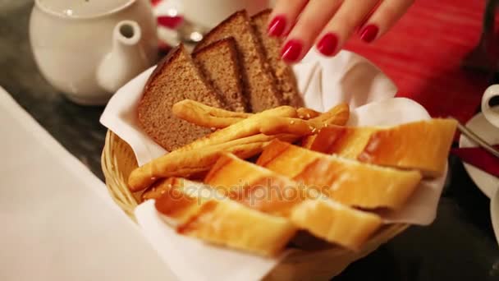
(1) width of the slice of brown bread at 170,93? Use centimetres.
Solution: 7.8cm.
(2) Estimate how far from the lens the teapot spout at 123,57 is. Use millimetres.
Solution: 601mm.
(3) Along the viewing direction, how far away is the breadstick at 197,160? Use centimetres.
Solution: 48.7cm.
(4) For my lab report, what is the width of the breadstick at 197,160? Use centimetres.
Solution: 1.6cm.
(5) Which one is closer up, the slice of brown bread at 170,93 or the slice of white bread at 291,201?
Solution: The slice of white bread.
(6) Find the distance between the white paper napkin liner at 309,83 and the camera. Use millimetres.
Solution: 586mm.
